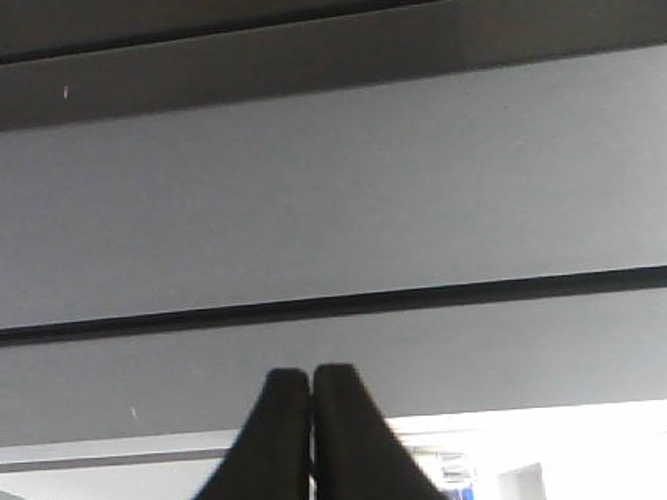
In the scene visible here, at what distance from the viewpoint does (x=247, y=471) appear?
85mm

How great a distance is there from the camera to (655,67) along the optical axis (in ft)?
0.811

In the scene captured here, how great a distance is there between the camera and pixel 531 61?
0.840ft

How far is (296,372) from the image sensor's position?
109mm

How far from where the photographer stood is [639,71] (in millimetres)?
248

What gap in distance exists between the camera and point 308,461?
90 mm

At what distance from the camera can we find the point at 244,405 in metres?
1.123

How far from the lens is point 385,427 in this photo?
0.093 m
